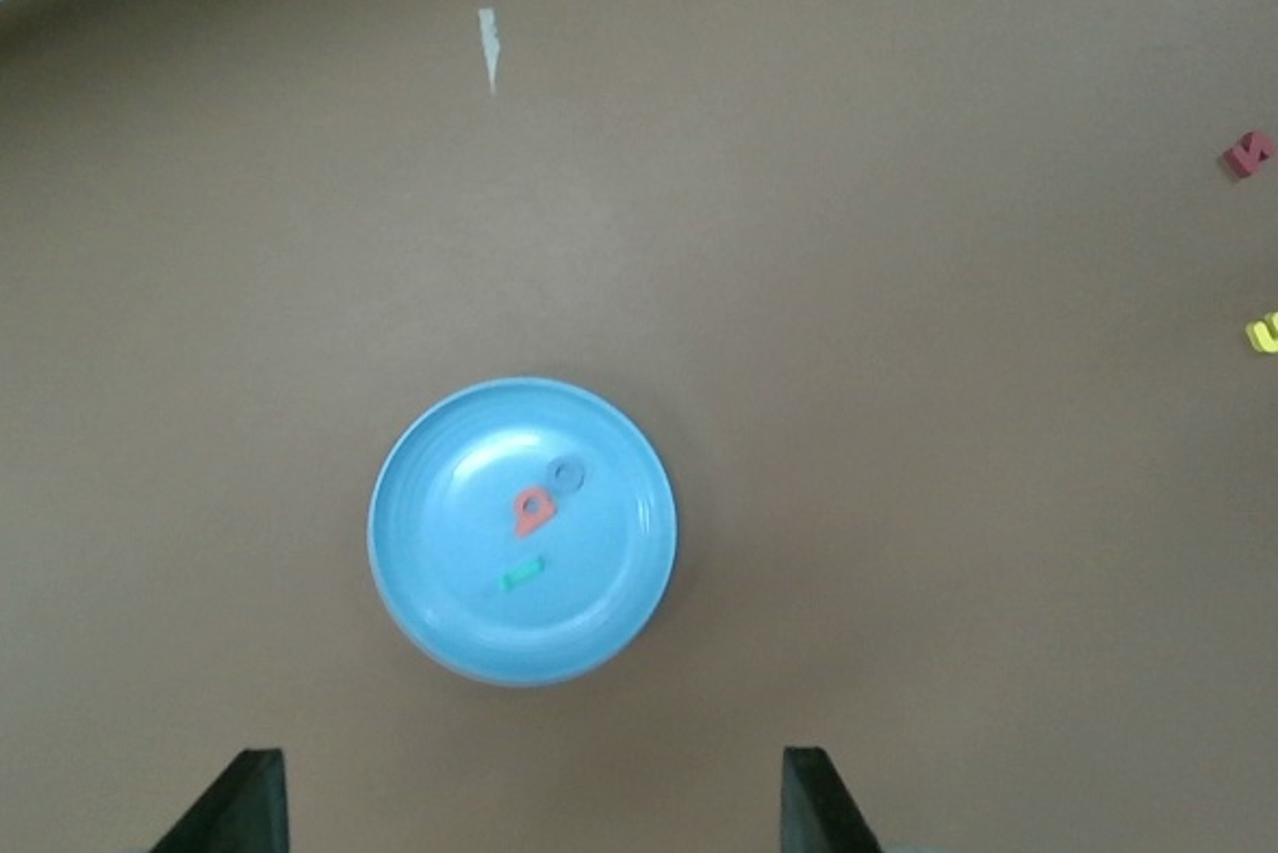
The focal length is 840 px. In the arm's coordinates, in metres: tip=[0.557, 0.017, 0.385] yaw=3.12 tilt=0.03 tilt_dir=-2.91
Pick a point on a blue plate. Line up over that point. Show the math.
Blue plate: at (524, 504)
Where the gripper would land: (559, 494)
Offset right in the image ≈ -0.024 m
Offset up in the image ≈ -0.006 m
Image right, in the arm's axes = (cos(yaw), sin(yaw)) = (cos(3.12), sin(3.12)) = (-1.000, 0.022)
Image up, in the arm's axes = (-sin(yaw), cos(yaw)) = (-0.022, -1.000)
Move = offset right · image right + offset up · image up = -0.024 · (-1.000, 0.022) + (-0.006) · (-0.022, -1.000) = (0.024, 0.005) m
New position = tip + move = (0.557, 0.017) + (0.024, 0.005) = (0.581, 0.022) m
Distance to move = √(0.024² + 0.005²) = 0.025 m
Lined up to begin with (within 0.02 m)? 0.025 ≥ 0.02, so no
